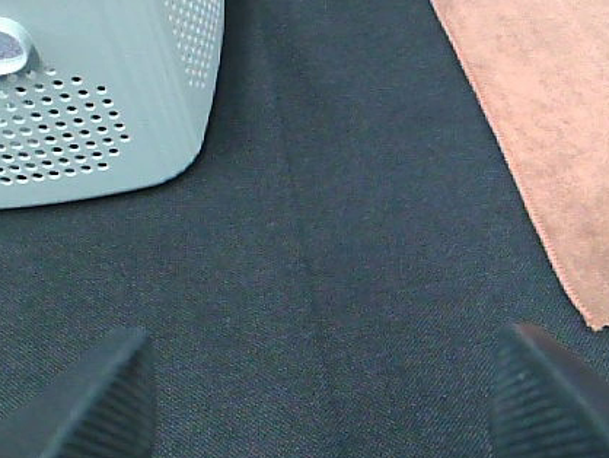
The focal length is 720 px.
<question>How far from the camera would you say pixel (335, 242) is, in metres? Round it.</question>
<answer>That's 0.42m.</answer>
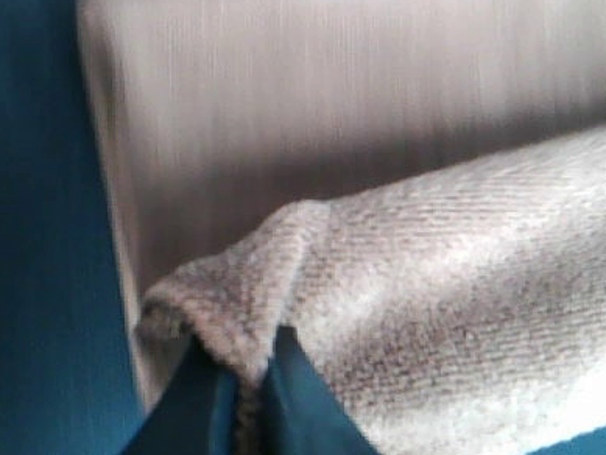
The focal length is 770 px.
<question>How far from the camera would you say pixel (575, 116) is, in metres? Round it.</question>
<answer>That's 0.23m.</answer>
